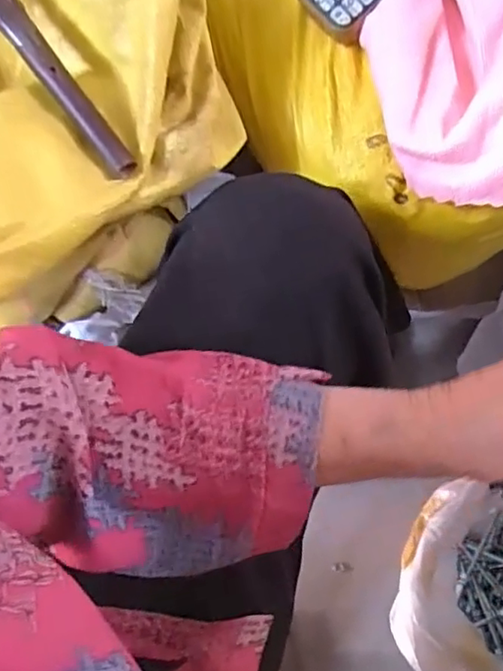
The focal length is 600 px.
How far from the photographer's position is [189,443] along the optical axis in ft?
0.96

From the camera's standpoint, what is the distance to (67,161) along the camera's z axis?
15.70 inches

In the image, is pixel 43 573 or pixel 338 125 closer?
pixel 43 573

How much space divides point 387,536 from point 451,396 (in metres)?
0.52

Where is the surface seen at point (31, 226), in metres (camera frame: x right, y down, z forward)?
(-0.120, -0.057, 0.379)

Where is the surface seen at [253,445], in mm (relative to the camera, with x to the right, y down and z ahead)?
(3, 55, 282)

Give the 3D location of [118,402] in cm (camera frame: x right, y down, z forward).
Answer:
(-6.1, 3.6, 30.1)

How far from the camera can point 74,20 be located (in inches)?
16.98

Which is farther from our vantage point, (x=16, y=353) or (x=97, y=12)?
(x=97, y=12)

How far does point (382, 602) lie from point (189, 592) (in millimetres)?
361

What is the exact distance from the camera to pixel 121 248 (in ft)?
1.77

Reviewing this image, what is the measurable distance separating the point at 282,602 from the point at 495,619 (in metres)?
0.31

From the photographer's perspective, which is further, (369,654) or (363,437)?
(369,654)

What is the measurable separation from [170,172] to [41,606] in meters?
0.28

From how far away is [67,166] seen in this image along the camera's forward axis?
0.40 meters

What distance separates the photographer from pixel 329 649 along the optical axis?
0.68m

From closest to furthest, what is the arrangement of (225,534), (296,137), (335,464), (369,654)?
(335,464), (225,534), (296,137), (369,654)

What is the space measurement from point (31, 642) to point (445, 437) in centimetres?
19.6

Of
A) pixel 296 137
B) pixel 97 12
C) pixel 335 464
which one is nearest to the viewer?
pixel 335 464

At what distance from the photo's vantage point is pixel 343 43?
44.4 cm

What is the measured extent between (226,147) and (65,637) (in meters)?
0.32

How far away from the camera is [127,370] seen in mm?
313

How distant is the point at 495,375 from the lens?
25.1cm
